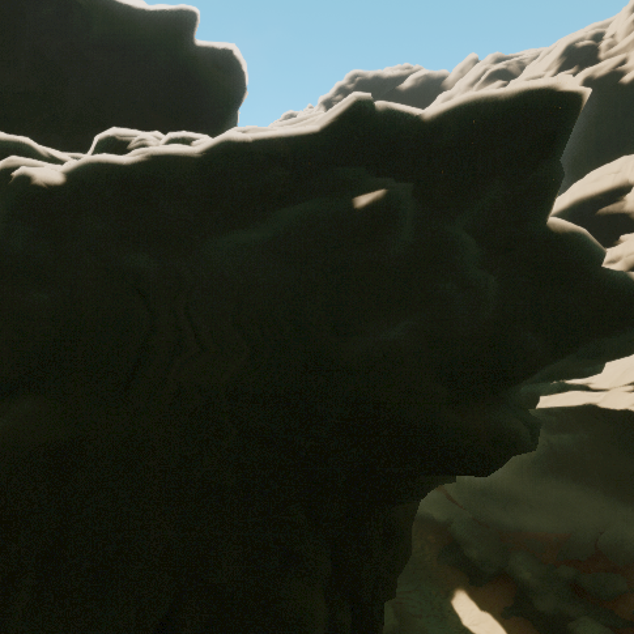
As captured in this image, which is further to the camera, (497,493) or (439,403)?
(497,493)

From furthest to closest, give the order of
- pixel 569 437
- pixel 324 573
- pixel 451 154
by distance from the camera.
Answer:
pixel 569 437
pixel 451 154
pixel 324 573

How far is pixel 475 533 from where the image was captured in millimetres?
25971

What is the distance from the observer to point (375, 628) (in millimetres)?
8022

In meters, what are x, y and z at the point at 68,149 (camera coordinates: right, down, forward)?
(-18.14, -12.22, 28.60)

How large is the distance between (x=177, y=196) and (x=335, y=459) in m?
5.87

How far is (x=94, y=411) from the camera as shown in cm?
828

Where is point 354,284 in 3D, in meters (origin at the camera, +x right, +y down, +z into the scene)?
(0.58, -0.54, 6.78)

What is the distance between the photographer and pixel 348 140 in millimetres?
8399

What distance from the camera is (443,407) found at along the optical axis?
7431mm

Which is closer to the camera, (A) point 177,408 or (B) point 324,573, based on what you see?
(B) point 324,573

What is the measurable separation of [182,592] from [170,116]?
38.1m

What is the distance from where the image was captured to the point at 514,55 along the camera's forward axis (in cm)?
6704

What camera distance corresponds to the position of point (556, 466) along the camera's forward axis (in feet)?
72.2

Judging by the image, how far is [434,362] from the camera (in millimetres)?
7886

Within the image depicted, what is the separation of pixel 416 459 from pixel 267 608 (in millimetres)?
3390

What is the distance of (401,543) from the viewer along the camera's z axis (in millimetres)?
8489

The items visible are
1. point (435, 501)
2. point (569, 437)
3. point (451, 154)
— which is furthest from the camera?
point (435, 501)

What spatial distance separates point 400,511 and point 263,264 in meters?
5.46

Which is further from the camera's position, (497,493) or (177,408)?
(497,493)

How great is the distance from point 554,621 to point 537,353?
17.9m

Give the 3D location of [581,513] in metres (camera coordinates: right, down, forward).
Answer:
(13.07, 9.72, 22.52)

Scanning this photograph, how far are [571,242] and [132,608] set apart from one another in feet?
33.8
